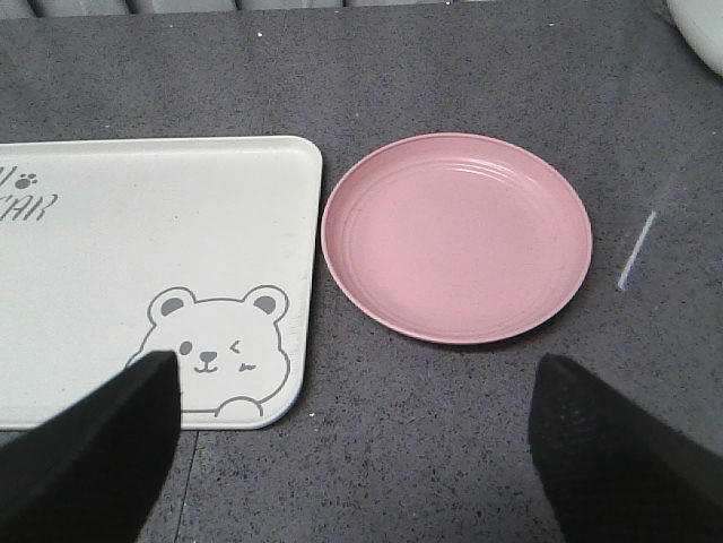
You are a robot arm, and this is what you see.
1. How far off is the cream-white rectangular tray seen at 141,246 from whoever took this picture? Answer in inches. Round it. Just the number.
18
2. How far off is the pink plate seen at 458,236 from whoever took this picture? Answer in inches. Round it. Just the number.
17
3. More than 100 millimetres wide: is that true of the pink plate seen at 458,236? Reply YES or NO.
YES
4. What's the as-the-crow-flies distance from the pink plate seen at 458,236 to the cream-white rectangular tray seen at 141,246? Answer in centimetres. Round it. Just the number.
26
